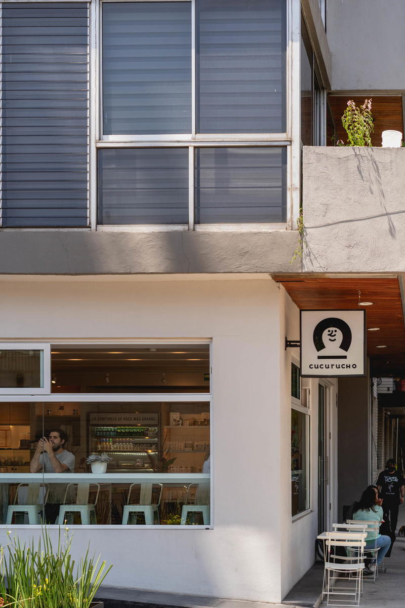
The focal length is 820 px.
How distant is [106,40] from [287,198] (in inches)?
98.9

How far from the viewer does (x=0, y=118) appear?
844 cm

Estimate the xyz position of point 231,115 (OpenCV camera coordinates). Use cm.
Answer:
(29, -191, 828)

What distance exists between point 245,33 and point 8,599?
18.9 feet

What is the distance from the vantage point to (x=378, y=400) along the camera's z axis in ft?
84.7

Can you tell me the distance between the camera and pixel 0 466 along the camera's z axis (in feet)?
28.6

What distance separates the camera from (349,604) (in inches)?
358

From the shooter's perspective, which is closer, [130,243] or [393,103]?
[130,243]

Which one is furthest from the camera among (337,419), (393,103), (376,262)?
(337,419)

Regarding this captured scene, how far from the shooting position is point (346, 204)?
25.9 ft

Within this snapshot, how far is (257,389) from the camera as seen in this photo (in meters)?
8.51

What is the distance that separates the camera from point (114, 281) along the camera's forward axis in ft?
28.2

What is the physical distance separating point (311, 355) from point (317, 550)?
13.0 feet

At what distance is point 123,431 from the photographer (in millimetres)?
8648

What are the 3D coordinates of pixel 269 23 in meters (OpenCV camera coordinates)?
(0.68, -2.84, 8.29)

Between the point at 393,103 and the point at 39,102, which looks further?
the point at 393,103

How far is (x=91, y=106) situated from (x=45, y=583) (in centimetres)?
483

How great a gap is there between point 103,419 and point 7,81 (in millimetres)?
3655

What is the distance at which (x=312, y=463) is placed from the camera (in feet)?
37.2

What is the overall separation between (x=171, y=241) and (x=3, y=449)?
2.88 metres

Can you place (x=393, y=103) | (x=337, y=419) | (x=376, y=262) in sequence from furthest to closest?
(x=337, y=419)
(x=393, y=103)
(x=376, y=262)

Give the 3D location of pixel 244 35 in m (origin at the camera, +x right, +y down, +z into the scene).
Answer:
(0.42, -2.72, 8.30)

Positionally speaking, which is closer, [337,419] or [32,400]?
[32,400]
